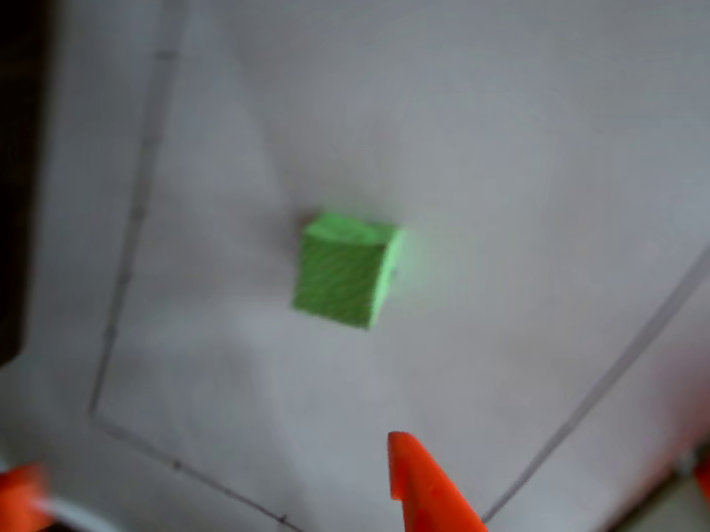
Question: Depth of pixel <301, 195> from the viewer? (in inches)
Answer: 6.5 inches

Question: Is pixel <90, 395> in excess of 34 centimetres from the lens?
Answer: No

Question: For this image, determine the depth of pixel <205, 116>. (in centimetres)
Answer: 16.0 centimetres

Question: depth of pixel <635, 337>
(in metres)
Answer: 0.162 metres

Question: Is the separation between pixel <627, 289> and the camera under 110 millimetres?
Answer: No

